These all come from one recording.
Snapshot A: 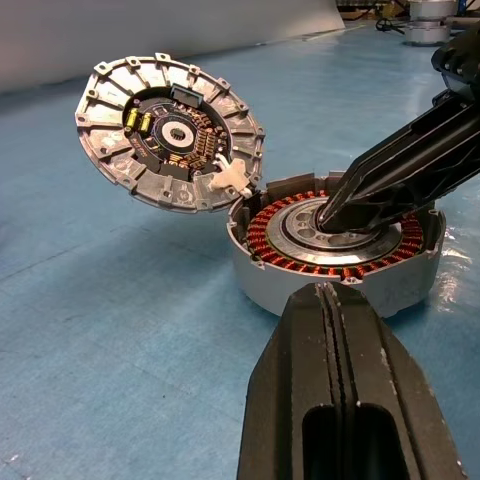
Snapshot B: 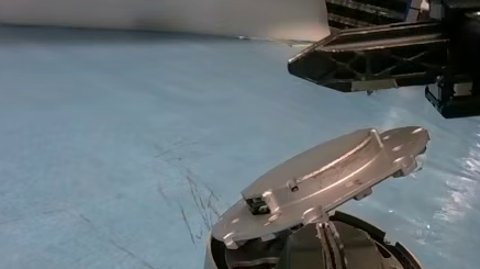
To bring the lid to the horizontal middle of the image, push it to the left.
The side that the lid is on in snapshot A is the left.
